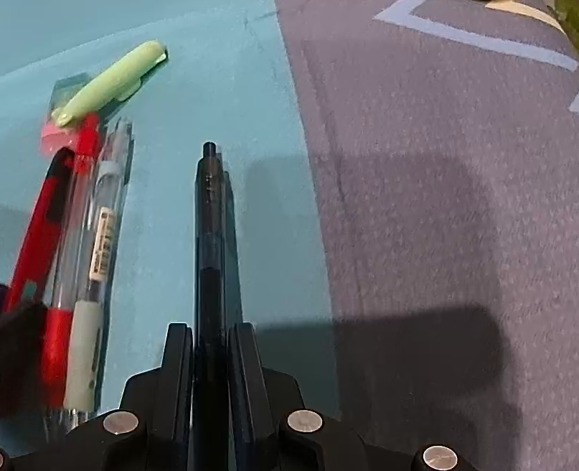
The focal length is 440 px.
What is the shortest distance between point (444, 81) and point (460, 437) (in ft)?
0.468

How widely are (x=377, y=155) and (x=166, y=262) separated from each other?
0.298 feet

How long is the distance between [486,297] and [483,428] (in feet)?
0.145

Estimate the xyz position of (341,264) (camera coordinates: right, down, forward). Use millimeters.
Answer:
(18, 10, 154)

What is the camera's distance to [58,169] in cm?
16.9

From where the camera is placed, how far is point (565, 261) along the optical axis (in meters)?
0.144

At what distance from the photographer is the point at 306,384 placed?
0.138 m

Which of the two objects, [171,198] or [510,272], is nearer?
[510,272]

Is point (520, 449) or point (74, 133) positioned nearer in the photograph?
point (520, 449)

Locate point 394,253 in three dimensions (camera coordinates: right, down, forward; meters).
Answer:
(0.037, 0.006, 0.153)

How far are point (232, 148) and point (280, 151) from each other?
0.020 meters

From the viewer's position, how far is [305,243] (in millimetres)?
158

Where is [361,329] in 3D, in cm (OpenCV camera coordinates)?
(2.4, 3.1, 14.4)

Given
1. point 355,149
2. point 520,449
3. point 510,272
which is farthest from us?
point 355,149

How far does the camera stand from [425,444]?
0.412 ft

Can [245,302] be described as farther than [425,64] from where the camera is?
No

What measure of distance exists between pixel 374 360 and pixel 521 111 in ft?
0.404

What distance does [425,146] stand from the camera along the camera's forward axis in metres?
0.169

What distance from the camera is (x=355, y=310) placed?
147 mm

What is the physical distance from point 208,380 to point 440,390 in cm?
7.5

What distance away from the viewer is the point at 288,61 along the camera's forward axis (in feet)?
0.637

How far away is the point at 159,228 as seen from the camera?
0.547ft

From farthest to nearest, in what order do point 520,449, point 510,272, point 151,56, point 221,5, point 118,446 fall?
point 221,5, point 151,56, point 510,272, point 520,449, point 118,446
